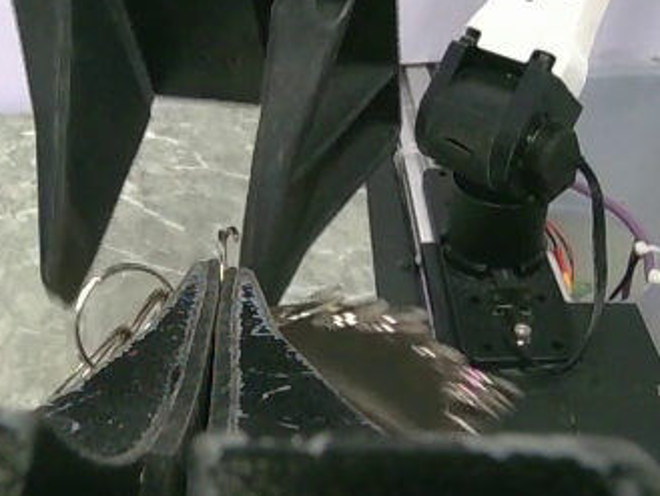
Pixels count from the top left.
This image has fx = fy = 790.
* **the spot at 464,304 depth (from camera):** 50.0 centimeters
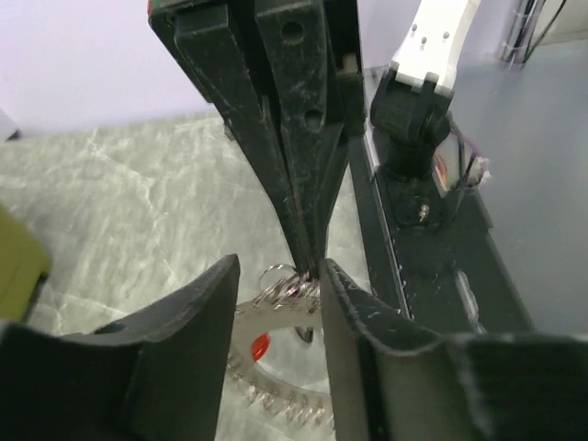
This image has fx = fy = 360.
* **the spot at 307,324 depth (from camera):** 19.4 centimeters
